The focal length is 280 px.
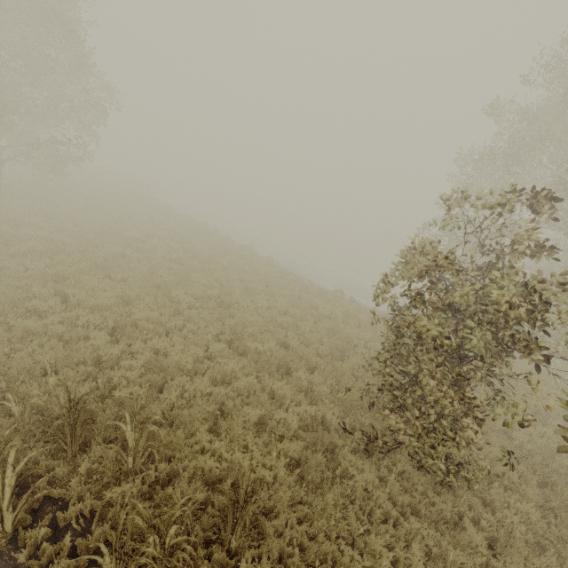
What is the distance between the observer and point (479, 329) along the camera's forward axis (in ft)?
13.7

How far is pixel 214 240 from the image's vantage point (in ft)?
64.9

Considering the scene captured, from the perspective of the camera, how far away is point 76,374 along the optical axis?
20.9ft

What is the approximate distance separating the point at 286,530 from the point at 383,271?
89.1 ft

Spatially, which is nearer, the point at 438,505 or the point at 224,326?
the point at 438,505

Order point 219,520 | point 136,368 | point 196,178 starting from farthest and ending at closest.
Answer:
point 196,178 > point 136,368 > point 219,520

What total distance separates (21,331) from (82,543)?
5.15 metres

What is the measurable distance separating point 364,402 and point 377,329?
237 inches

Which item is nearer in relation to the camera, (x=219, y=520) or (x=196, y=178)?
(x=219, y=520)

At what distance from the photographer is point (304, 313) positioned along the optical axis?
11.8 m

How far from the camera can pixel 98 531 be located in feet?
12.8

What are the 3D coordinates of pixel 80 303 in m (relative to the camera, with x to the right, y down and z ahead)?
(-6.35, 0.60, 8.86)

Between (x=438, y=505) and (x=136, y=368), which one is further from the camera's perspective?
(x=136, y=368)

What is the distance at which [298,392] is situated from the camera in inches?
305

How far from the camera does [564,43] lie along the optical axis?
34.9 ft

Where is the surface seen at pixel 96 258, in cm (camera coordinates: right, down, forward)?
(-778, -105, 1177)

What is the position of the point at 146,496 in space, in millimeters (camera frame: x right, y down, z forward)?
(-2090, 3239, 4328)

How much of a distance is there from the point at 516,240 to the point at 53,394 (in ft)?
28.5

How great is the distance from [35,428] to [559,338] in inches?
738

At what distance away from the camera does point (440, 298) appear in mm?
4770

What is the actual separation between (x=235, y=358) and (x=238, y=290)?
5.28 m

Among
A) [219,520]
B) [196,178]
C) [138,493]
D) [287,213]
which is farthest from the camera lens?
[196,178]
